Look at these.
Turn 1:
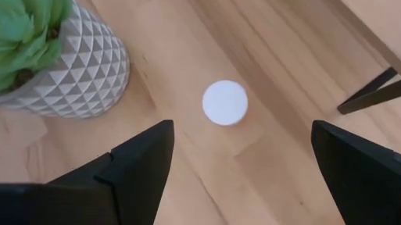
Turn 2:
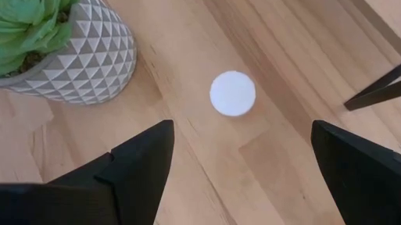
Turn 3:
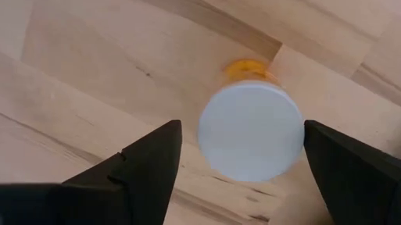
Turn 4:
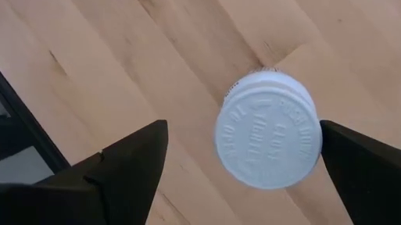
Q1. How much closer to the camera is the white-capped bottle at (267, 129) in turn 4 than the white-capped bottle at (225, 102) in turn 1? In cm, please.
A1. 15.3 cm

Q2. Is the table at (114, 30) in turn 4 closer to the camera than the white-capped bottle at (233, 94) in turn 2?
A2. yes

